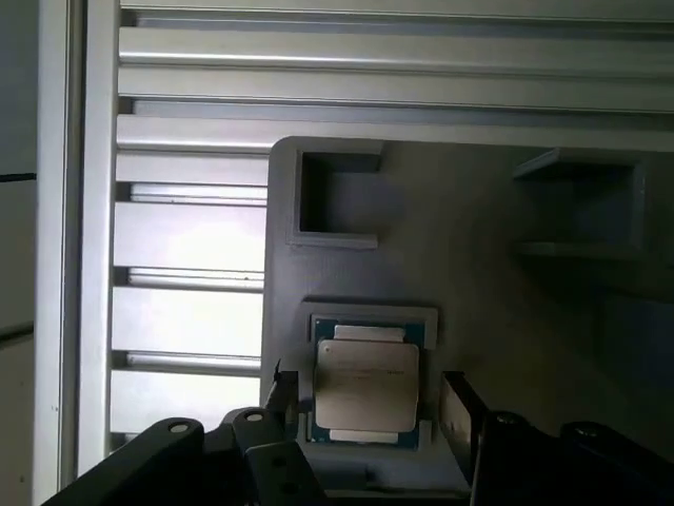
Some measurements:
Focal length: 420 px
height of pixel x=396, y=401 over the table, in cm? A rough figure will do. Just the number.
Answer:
2
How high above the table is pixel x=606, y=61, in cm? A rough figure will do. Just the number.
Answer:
0
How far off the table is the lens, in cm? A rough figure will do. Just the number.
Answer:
19
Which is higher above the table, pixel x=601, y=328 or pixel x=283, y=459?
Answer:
pixel x=283, y=459
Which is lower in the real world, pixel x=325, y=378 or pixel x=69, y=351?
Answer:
pixel x=69, y=351
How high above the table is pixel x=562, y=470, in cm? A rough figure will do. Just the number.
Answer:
9
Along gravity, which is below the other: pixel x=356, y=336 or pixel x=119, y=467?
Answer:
pixel x=356, y=336
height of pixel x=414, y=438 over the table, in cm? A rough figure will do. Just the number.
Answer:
2
